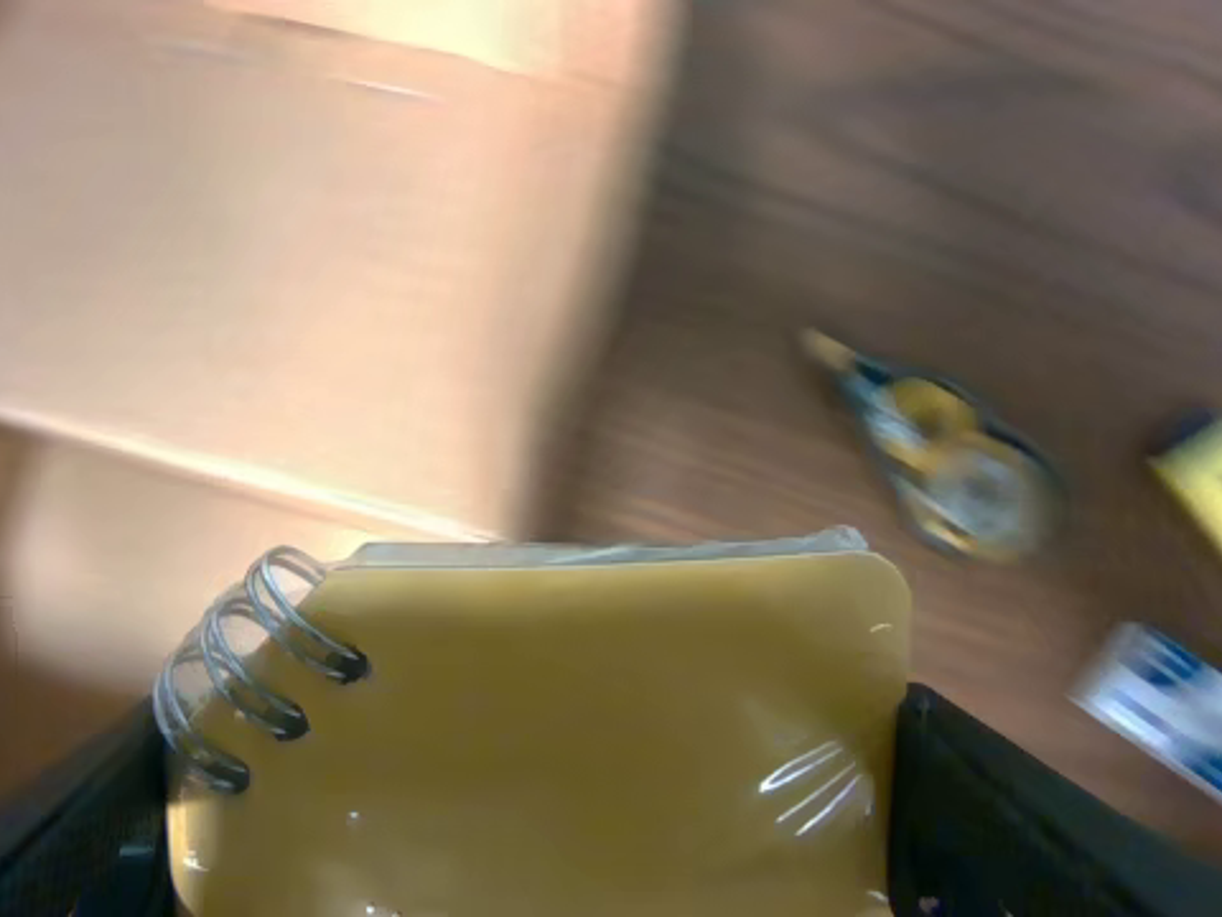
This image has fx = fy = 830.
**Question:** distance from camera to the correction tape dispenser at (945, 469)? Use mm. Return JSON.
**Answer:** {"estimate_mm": 270}

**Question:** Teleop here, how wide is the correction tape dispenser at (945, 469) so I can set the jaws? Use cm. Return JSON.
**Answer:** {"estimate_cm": 3.7}

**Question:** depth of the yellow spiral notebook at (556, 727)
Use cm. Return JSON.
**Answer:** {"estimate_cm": 7.9}

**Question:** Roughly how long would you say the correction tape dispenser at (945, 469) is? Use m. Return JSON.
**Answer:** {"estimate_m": 0.099}

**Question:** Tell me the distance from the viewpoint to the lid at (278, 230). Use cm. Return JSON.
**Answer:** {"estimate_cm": 21.4}

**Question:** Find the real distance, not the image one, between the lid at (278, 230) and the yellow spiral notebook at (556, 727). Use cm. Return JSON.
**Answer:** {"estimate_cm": 17.2}

